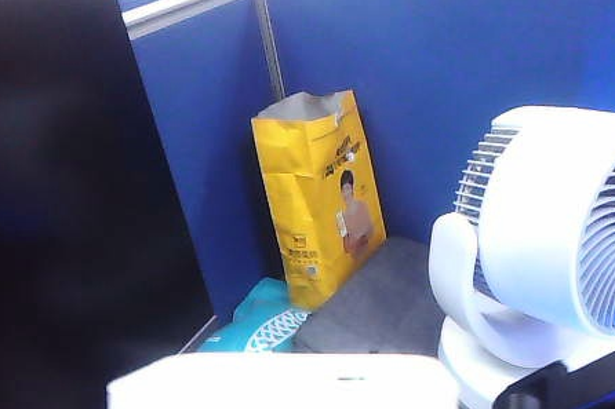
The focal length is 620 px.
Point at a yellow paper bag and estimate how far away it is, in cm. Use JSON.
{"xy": [320, 196], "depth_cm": 80.1}
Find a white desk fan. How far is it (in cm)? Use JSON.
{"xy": [581, 240], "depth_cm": 48.3}
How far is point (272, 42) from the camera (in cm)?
89.6
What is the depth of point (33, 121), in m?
0.443
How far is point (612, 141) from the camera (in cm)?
48.8
